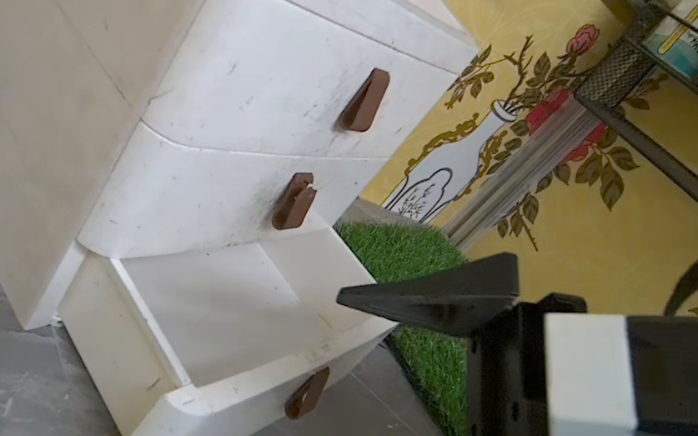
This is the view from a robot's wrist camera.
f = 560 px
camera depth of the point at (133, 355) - 280 mm.
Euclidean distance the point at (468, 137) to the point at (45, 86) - 715 mm.
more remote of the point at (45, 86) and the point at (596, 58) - The point at (596, 58).
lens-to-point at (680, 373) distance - 208 mm.
